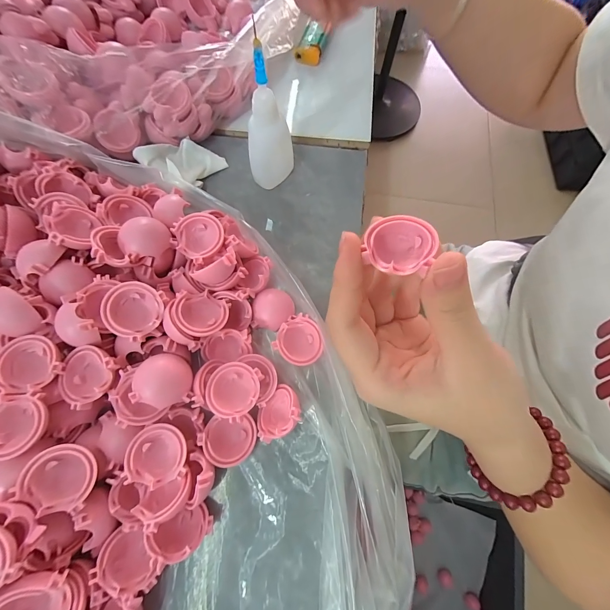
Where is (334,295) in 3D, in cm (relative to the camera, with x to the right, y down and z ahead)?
(1.3, -0.4, 12.8)

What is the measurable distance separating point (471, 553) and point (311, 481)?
794mm

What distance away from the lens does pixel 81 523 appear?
13.5 centimetres

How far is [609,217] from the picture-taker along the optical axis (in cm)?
19.0

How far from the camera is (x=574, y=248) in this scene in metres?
0.210

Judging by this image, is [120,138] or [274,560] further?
[120,138]

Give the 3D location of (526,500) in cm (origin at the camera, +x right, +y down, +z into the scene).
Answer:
(12.6, 11.1, 16.3)

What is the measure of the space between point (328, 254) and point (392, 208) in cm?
112.7

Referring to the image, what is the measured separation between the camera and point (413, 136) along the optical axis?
121.1cm

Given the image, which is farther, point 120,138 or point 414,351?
point 120,138

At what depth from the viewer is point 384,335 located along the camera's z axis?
0.519 ft

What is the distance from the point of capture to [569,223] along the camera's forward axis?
0.218 m

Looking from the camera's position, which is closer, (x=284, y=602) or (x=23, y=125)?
(x=284, y=602)

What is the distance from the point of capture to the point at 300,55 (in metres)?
0.268

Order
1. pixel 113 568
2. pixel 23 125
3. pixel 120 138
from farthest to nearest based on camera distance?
pixel 120 138 → pixel 23 125 → pixel 113 568

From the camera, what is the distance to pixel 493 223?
126.6cm

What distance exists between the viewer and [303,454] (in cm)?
17.2

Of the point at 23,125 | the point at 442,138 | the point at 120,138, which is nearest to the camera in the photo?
the point at 23,125

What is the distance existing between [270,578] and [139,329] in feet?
0.497

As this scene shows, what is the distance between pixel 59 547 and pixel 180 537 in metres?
0.056

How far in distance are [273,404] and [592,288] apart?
22.7 centimetres

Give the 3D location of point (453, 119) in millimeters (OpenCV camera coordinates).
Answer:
(607, -760, 1178)

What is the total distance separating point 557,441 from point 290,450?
0.160 metres
